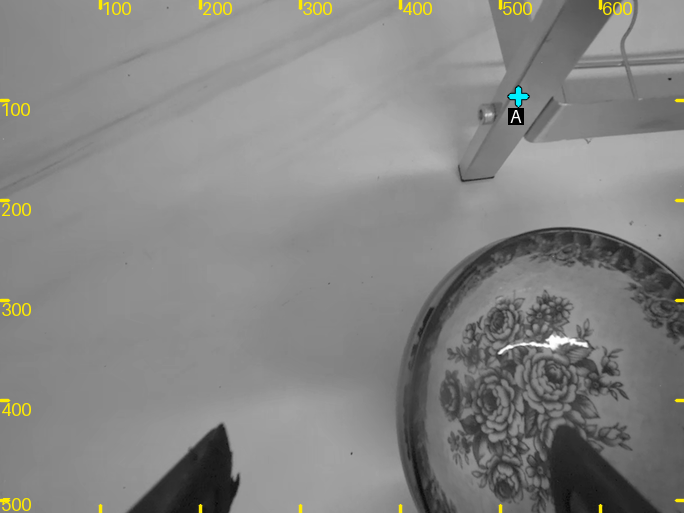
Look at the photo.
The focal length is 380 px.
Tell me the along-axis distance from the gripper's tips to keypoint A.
About 3.7 inches
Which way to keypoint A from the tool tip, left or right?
Right
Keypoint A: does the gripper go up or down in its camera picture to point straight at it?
Up
